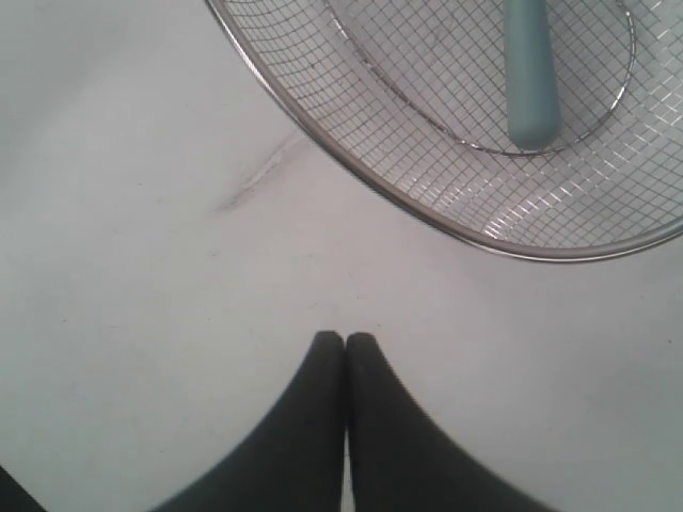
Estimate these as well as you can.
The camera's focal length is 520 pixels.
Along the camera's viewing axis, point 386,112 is 27.5 centimeters out.
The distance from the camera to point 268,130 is 29.1 centimeters.
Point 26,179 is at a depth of 31.0 centimeters.
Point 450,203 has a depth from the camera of 28.4 centimeters.
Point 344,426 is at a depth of 10.1 centimeters.
